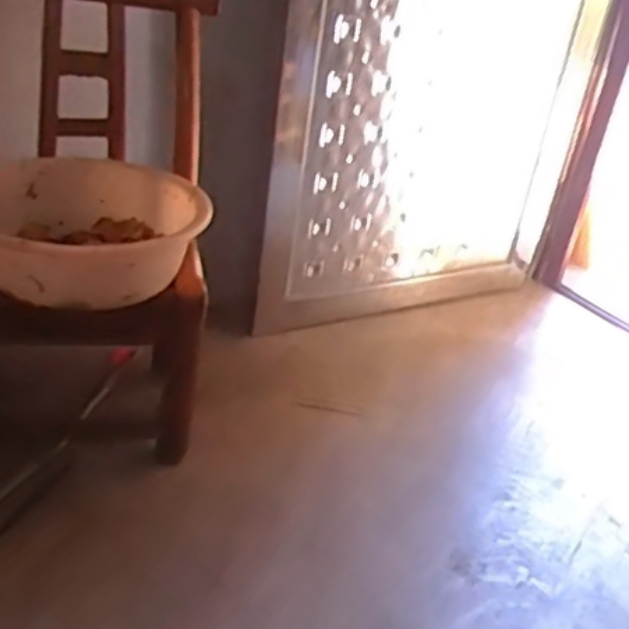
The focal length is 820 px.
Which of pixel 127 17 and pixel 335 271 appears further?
pixel 335 271

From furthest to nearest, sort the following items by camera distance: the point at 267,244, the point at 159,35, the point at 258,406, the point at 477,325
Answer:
the point at 477,325, the point at 267,244, the point at 258,406, the point at 159,35

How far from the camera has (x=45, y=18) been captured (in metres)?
1.26

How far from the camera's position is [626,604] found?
1.23 metres

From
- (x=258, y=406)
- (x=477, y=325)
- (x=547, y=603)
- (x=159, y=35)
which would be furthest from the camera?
(x=477, y=325)

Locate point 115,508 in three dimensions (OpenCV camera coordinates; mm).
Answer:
(-301, 293, 1220)

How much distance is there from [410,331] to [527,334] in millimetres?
321

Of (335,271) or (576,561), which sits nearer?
(576,561)

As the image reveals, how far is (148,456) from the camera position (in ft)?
4.45

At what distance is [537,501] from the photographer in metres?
1.42

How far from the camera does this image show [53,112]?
135.1 cm

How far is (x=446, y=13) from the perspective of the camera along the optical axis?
1641 millimetres

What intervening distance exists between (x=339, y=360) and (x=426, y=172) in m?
0.47

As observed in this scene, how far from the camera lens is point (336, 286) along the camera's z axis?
5.928ft

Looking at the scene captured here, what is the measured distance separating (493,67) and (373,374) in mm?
704

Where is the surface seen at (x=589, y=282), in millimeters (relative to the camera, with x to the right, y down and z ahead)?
(779, -90, 2338)

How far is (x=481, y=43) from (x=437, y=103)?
0.496 feet

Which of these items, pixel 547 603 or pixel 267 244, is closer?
pixel 547 603

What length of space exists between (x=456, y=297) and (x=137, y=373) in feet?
2.65

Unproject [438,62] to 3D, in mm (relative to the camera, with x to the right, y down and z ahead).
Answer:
(251, -511, 1679)

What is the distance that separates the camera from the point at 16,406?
4.424ft

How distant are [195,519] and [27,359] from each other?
381 millimetres

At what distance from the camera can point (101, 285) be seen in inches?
42.40
